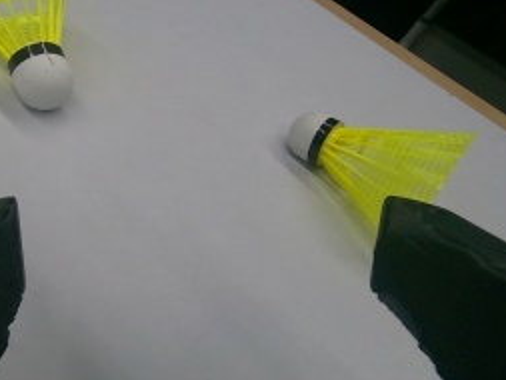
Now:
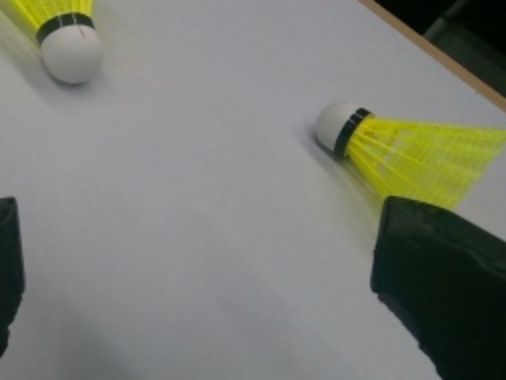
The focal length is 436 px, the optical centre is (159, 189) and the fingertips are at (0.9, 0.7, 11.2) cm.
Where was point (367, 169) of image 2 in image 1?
[339, 177]
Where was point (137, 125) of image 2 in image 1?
[110, 146]
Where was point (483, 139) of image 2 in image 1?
[446, 142]
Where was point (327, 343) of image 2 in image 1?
[315, 351]
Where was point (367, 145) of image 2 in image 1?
[338, 153]
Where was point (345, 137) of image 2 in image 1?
[316, 146]
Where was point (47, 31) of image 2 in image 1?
[17, 60]
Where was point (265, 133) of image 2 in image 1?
[238, 146]
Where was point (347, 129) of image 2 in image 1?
[317, 138]
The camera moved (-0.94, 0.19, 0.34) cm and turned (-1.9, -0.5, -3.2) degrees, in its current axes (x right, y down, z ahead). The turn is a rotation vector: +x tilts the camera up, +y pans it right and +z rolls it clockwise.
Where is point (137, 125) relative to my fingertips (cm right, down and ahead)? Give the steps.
Match in image 1: (110, 146)
Lens distortion: small
Corrected for the turn = (110, 146) rotated by (1.9, 0.5, 3.2) degrees = (117, 129)
Disparity in x = 117 - 137 = -20 px
Pixels from centre = 117 - 159 = -42 px
Depth = (focal length * move right - pixels from centre * move ahead) / disparity = (436 * (-0.94) - (-42) * 0.34) / (-20) = (-409.84 - (-14.28)) / (-20) = -395.56 / (-20) = 19.8 cm
Right of the camera = (x - centre x) * depth / focal length = (137 - 159) * 19.8 / 436 = -1.0 cm
Down from the camera = (y - centre y) * depth / focal length = (125 - 189) * 19.8 / 436 = -2.9 cm
Offset = (right, down, depth) - fingertips = (-1.0, -2.9, 19.8) - (0.9, 0.7, 11.2) = (-1.9, -3.6, 8.6) cm
If I closed now, would that point be between the fingertips? no
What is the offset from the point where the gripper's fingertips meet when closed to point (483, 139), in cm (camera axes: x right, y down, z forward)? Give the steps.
Match in image 1: (446, 142)
Lens distortion: small
Corrected for the turn = (446, 142) rotated by (1.9, 0.5, 3.2) degrees = (455, 143)
Disparity in x = 455 - 483 = -28 px
Pixels from centre = 455 - 159 = 296 px
Depth = (focal length * move right - pixels from centre * move ahead) / disparity = (436 * (-0.94) - 296 * 0.34) / (-28) = (-409.84 - 100.64) / (-28) = -510.48 / (-28) = 18.2 cm
Right of the camera ~ 13.7 cm
Down from the camera ~ -2.1 cm
Offset = (right, down, depth) - fingertips = (13.7, -2.1, 18.2) - (0.9, 0.7, 11.2) = (12.8, -2.8, 7.0) cm
If I closed now, would that point be between the fingertips? no
